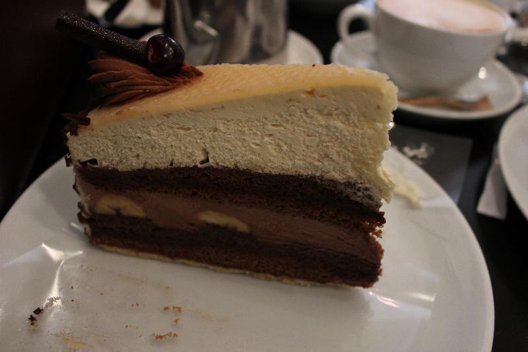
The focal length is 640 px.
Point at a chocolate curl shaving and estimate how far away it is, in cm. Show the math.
Pixel: (133, 79)
Edges: (88, 79), (200, 75)
Span in pixels = √((200 - 88)² + (79 - 75)²) = 112 px
True span ≈ 4.6 cm
Depth = focal length × true span / span in pixels = 640 × 4.6 / 112 = 26.3 cm
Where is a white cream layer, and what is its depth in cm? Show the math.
Pixel: (255, 125)
Edges: (70, 138), (390, 119)
Span in pixels = √((390 - 70)² + (138 - 119)²) = 321 px
True span ≈ 12.8 cm
Depth = focal length × true span / span in pixels = 640 × 12.8 / 321 = 25.5 cm
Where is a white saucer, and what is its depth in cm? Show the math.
Pixel: (469, 92)
Edges: (332, 51), (518, 102)
Span in pixels = √((518 - 332)² + (102 - 51)²) = 193 px
True span ≈ 13.0 cm
Depth = focal length × true span / span in pixels = 640 × 13.0 / 193 = 43.1 cm
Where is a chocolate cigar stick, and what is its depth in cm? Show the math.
Pixel: (102, 38)
Edges: (57, 18), (146, 57)
Span in pixels = √((146 - 57)² + (57 - 18)²) = 97 px
True span ≈ 4.0 cm
Depth = focal length × true span / span in pixels = 640 × 4.0 / 97 = 26.4 cm
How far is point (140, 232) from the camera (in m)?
0.292
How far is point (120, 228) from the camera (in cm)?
29.1
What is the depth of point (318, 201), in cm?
27.1
